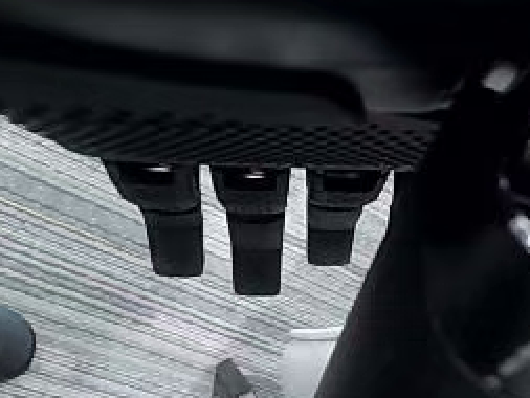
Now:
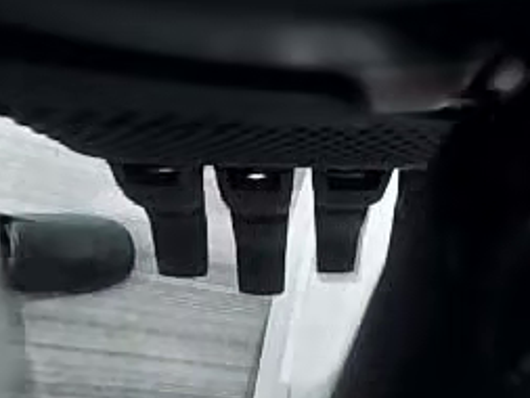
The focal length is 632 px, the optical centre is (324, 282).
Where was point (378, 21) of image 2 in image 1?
on the gripper
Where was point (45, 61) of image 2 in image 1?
on the gripper
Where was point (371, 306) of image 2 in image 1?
on the gripper
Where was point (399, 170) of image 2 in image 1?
on the gripper
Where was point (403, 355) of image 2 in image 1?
on the gripper
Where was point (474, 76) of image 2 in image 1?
on the gripper
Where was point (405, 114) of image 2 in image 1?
on the gripper
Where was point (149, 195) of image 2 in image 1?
on the gripper
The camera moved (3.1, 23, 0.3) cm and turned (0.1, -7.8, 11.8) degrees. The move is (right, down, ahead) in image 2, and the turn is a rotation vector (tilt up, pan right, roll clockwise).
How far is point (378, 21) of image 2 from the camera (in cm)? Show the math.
Match in image 1: it moves with the camera, so can't triangulate
Depth by eye ≈ 5.9 cm
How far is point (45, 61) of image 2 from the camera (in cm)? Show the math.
Match in image 1: it moves with the camera, so can't triangulate
Depth by eye ≈ 6.2 cm
